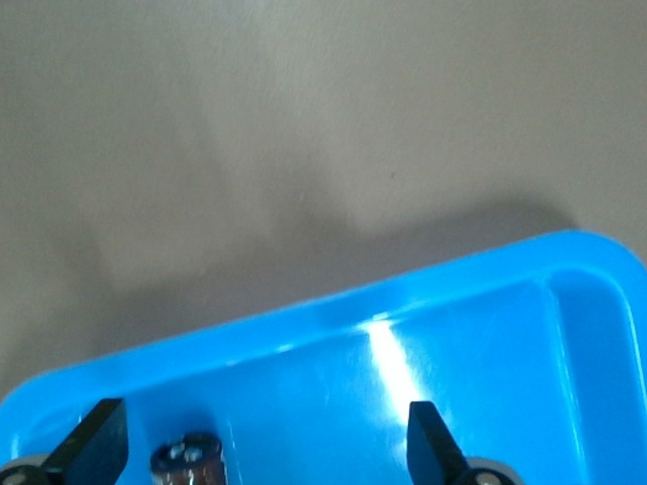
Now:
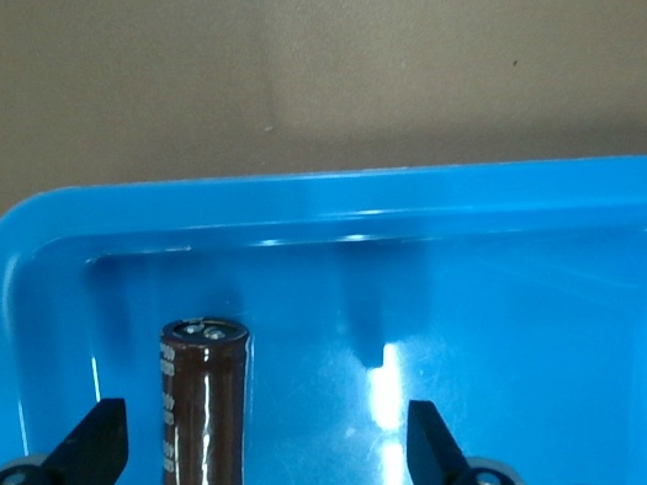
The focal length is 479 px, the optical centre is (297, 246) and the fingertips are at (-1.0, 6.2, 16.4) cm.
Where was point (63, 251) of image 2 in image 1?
[54, 419]
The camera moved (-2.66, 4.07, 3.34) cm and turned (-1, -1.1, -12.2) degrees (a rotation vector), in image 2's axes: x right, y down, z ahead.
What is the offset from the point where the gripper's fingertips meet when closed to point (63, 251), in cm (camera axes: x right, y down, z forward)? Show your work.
Match in image 1: (54, 419)
Lens distortion: small
Without the rotation = (54, 419) rotated by (1, 1.1, 12.2) degrees = (37, 355)
Shift in y = 355 − 251 = 104 px
Pixels from centre = 355 − 246 = 109 px
Depth = (focal length × move down − pixels from centre × move ahead) / shift = (479 × 4.07 − 109 × 3.34) / 104 = (1949.53 − 364.06) / 104 = 1585.47 / 104 = 15.2 cm
Right of the camera = (x − centre x) × depth / focal length = (63 − 297) × 15.2 / 479 = -7.4 cm
Down from the camera = (y − centre y) × depth / focal length = (251 − 246) × 15.2 / 479 = 0.2 cm
Offset = (right, down, depth) − fingertips = (-7.4, 0.2, 15.2) − (-1.0, 6.2, 16.4) = (-6.4, -6.0, -1.2) cm
Between the fingers? no
